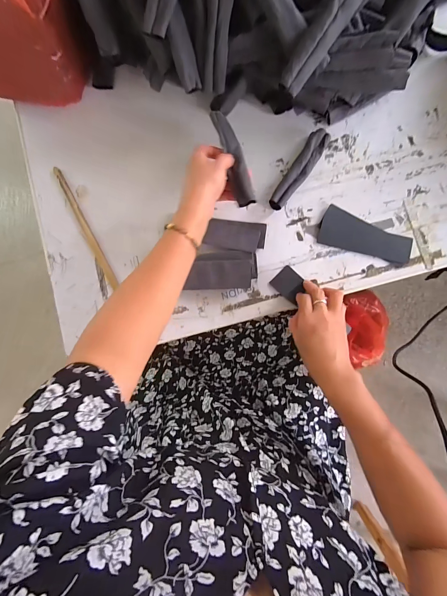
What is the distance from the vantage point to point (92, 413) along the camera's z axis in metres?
0.246

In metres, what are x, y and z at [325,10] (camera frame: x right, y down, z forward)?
(0.131, -0.370, 0.354)

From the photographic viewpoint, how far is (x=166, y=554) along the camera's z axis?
0.191 metres

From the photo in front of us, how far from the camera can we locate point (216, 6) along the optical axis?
14.20 inches

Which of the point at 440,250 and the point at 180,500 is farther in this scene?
the point at 440,250

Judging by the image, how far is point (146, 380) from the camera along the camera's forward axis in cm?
59.9

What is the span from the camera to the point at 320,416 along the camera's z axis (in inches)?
21.58

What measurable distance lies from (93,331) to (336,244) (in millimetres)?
394

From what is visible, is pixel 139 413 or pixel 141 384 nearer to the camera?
pixel 139 413

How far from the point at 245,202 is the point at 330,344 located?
0.238 metres

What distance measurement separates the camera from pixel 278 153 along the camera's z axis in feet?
1.580

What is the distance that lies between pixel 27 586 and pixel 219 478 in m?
0.152

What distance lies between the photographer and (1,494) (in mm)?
168

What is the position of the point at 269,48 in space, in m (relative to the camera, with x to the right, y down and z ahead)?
(0.065, -0.351, 0.389)

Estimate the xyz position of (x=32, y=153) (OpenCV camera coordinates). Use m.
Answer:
(-0.351, -0.265, 0.507)

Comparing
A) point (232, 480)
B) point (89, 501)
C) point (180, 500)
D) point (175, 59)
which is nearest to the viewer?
point (89, 501)

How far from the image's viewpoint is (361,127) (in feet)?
1.564

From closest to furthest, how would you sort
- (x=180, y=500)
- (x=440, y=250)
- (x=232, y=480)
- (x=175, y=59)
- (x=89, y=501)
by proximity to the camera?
(x=89, y=501), (x=180, y=500), (x=232, y=480), (x=175, y=59), (x=440, y=250)

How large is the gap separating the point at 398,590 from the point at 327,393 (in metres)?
0.184

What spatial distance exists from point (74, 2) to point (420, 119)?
1.891ft

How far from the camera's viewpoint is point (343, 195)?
0.470 metres

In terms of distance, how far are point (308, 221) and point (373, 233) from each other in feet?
0.361

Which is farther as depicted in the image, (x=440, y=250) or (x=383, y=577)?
(x=440, y=250)
